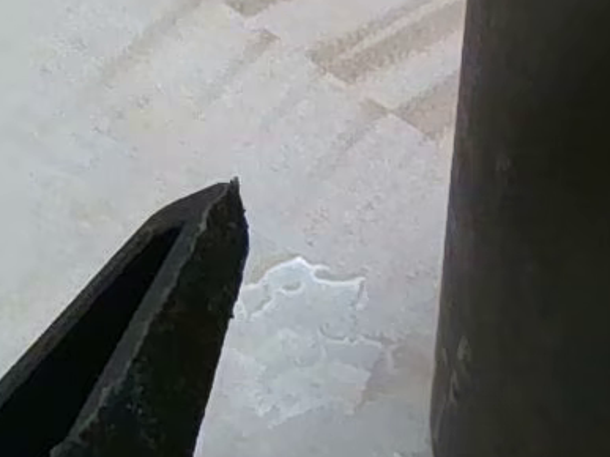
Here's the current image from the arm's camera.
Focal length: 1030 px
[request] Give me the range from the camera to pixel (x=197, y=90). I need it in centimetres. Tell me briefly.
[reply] By my estimate, pixel (x=197, y=90) is 21.7 centimetres from the camera.
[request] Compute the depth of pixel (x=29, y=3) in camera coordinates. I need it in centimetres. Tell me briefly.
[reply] The distance from the camera to pixel (x=29, y=3) is 23.3 centimetres.
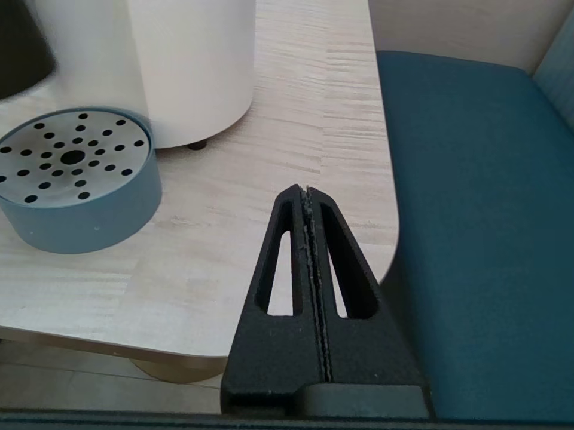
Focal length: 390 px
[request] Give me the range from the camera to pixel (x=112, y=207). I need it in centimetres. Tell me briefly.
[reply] By my estimate, pixel (x=112, y=207) is 26.9 centimetres from the camera.
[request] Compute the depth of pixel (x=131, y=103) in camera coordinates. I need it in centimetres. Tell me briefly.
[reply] The distance from the camera to pixel (x=131, y=103) is 31.6 centimetres.
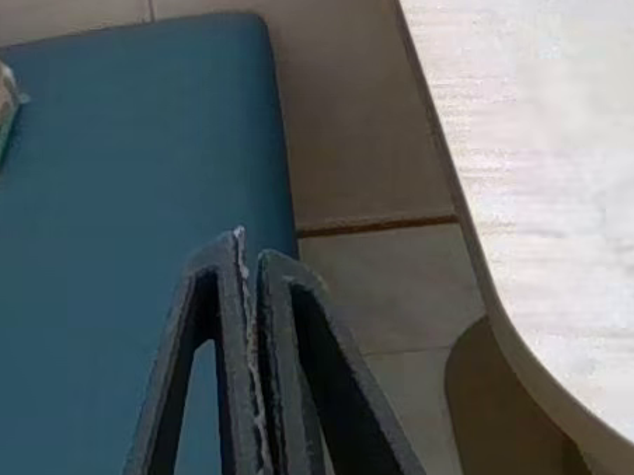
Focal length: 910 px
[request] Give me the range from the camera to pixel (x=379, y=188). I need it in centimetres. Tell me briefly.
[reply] By my estimate, pixel (x=379, y=188) is 176.5 centimetres from the camera.
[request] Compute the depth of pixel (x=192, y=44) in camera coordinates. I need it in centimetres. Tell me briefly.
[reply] The distance from the camera to pixel (x=192, y=44) is 137.3 centimetres.
